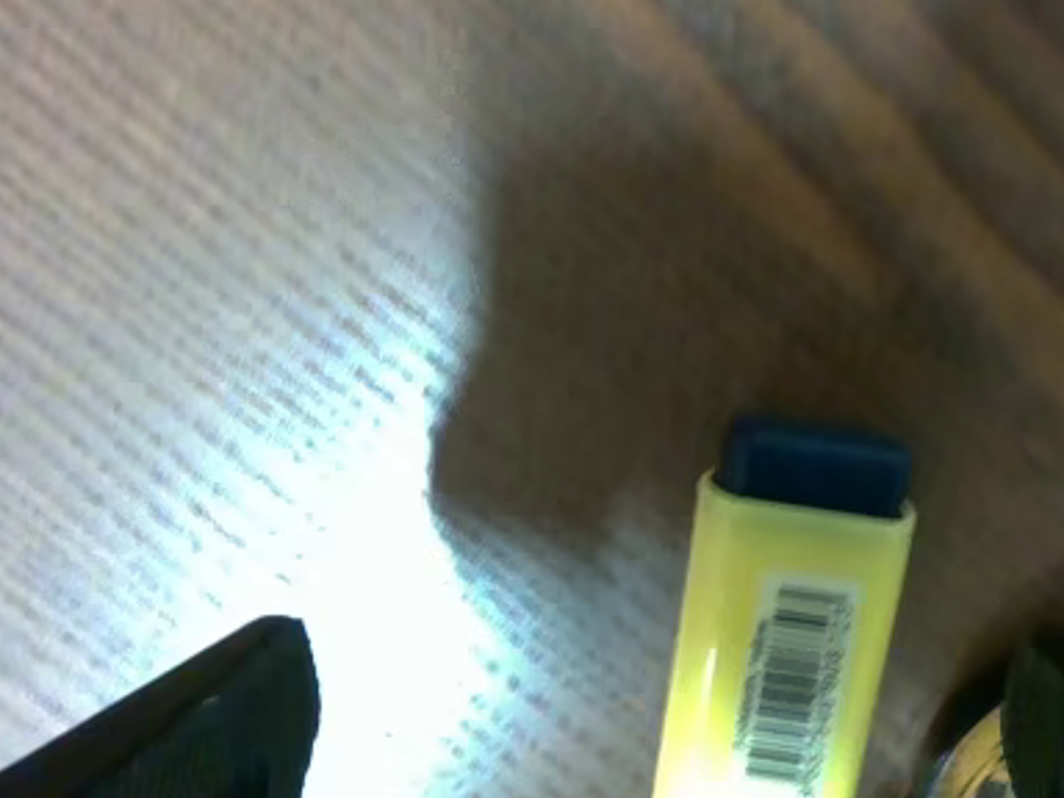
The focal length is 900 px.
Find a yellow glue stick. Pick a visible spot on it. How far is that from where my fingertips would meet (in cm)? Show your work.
Where the fingertips would meet: at (642, 669), depth ≈ 9.5 cm
Yellow glue stick: at (799, 666), depth ≈ 10.7 cm
Ahead = object depth - fingertip depth = 10.7 - 9.5 = 1.2 cm
Right of the fingertips ≈ 1.8 cm
Down from the fingertips ≈ 0.4 cm
Straight-line distance = √(ahead² + right² + down²) = √(1.2² + 1.8² + 0.4²) = 2.2 cm
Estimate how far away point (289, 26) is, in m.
0.11
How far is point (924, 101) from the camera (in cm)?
10.7
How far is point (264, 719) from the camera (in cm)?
8.5
